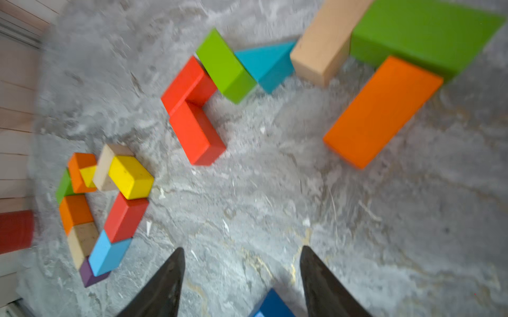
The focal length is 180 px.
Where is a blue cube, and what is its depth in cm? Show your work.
Position in the image: (108, 252)
Edges: (94, 247), (120, 261)
Size in the image = sqrt((120 - 94)^2 + (261 - 247)^2) = 30 px
Physical size: about 3.9 cm
Distance from the camera = focal length * physical size / size in the image = 180 * 3.9 / 30 = 23.4 cm
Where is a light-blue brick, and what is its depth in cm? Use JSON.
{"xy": [267, 63], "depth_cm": 14.5}
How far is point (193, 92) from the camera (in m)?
0.186
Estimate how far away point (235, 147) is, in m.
0.186
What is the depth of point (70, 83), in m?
0.408
